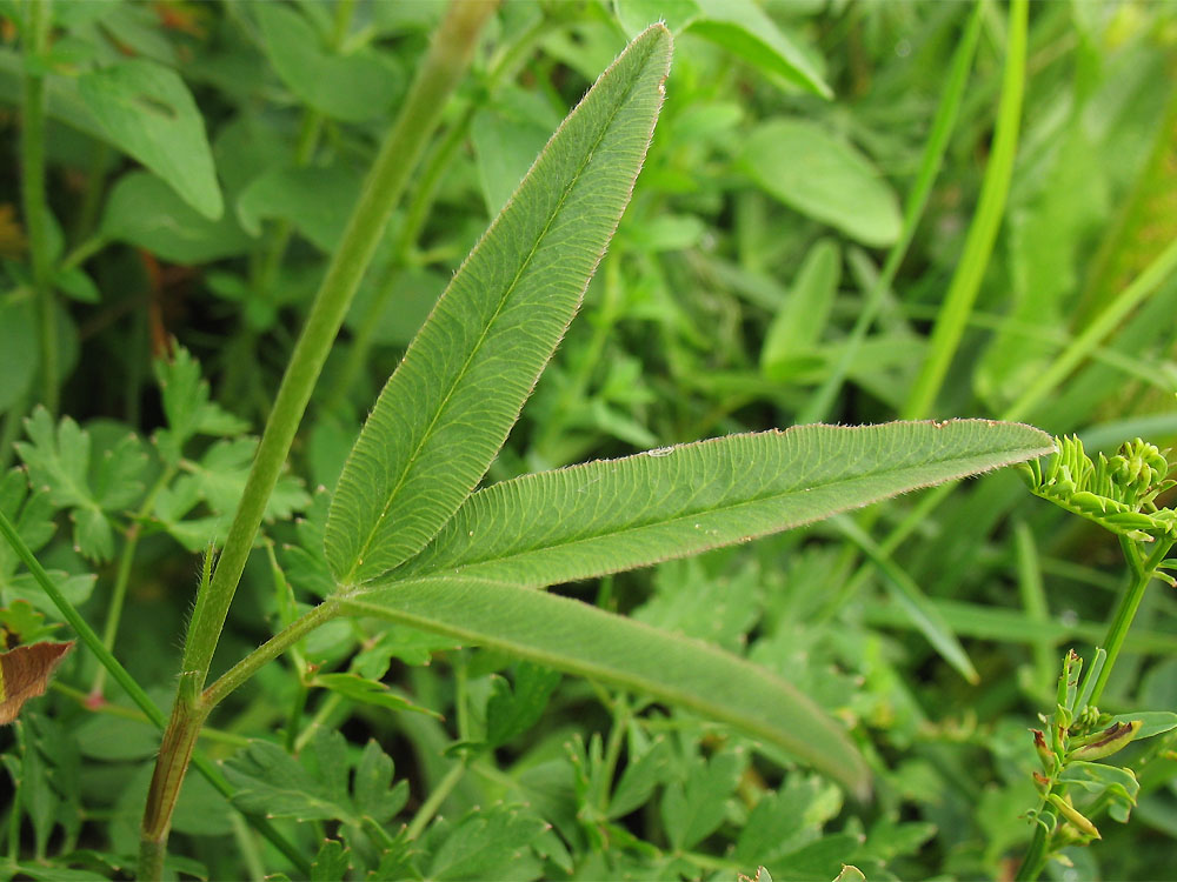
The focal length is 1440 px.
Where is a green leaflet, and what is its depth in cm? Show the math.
Position in the image: (702, 495)
Edge pixels: (400, 570), (1045, 434)
Size in pixels = sqrt((1045 - 400)^2 + (570 - 434)^2) = 659 px
Physical size ≈ 4.8 cm
Depth = focal length * physical size / size in pixels = 1440 * 4.8 / 659 = 10.5 cm
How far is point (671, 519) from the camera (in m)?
0.105
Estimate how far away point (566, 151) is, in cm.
10.2
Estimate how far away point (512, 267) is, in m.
0.103
